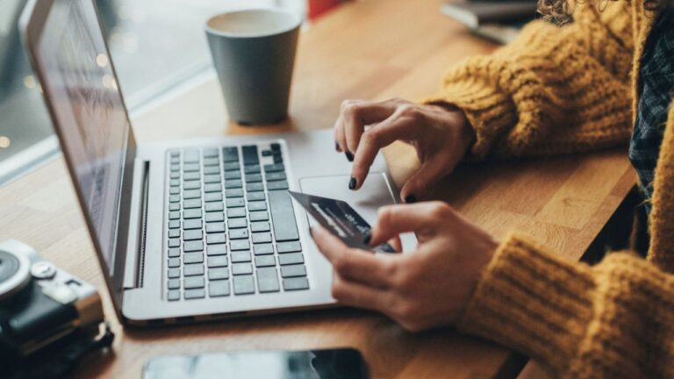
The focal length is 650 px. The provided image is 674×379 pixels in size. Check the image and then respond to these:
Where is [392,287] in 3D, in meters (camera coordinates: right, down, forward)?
(0.05, 0.08, 0.55)

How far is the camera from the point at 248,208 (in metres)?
0.71

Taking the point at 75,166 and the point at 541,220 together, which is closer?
the point at 75,166

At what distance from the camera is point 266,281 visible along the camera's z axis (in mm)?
599

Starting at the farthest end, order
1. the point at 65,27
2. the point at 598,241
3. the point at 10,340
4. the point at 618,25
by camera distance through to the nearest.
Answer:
the point at 618,25
the point at 598,241
the point at 65,27
the point at 10,340

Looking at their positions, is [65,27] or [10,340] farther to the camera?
[65,27]

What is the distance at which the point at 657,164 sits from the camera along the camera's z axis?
67 cm

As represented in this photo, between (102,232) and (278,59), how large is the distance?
1.29 ft

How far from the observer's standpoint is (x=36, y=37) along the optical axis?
1.55ft

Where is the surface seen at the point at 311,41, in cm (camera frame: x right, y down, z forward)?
(-5, -27, 118)

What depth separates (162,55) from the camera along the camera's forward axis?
1.86m

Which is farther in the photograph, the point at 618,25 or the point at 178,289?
the point at 618,25

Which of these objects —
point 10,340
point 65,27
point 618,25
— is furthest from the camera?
point 618,25

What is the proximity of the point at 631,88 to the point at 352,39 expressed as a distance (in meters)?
0.51

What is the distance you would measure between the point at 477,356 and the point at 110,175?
0.39 metres

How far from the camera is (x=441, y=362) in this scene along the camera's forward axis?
544 mm

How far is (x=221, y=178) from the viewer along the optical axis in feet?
2.51

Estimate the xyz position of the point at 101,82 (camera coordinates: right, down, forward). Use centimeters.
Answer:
(-26, -12, 71)

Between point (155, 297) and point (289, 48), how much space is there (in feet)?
1.36

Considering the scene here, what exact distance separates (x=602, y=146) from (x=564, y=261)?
349 millimetres

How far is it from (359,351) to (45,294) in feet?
0.87

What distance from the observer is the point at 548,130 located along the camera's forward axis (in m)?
0.83

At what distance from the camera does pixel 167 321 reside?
57 centimetres
